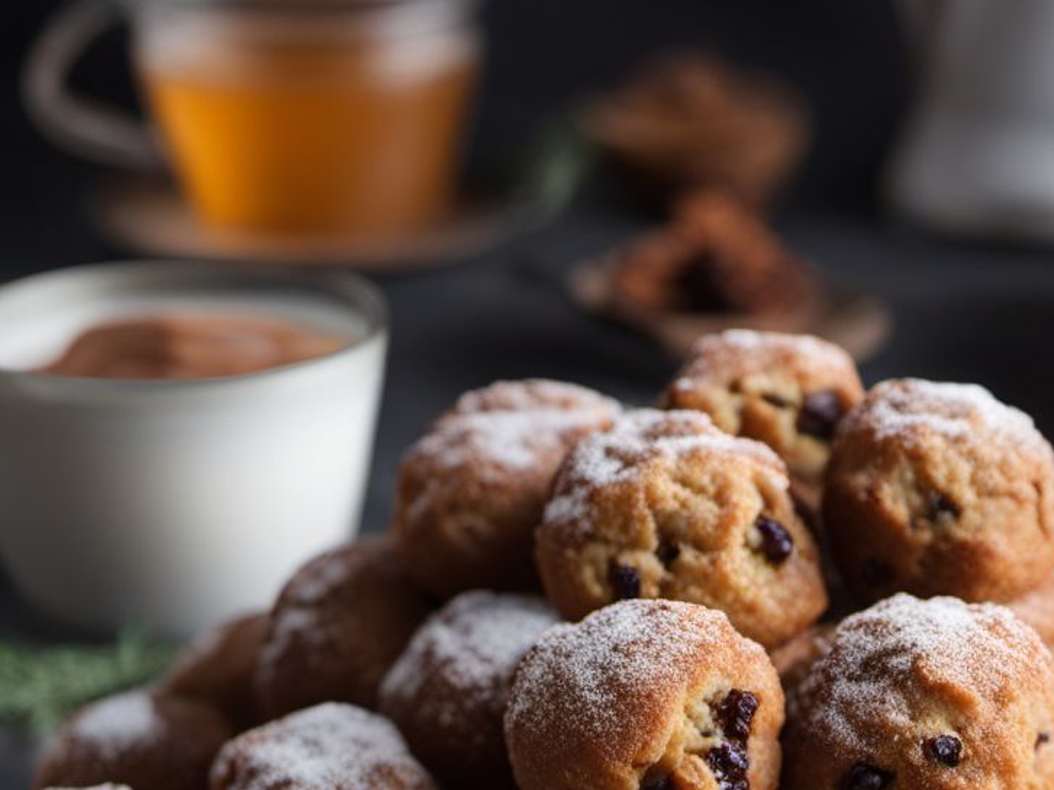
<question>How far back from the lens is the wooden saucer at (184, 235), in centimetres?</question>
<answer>about 104.7 cm</answer>
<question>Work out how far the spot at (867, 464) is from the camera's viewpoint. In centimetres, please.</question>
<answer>about 63.6 cm</answer>
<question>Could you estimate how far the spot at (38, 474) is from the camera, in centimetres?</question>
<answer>about 78.8 cm</answer>
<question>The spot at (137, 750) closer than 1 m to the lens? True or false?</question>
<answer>true</answer>
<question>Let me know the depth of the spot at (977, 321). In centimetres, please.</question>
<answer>about 101.4 cm</answer>
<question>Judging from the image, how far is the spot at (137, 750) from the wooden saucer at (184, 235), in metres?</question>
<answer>about 0.393 m</answer>
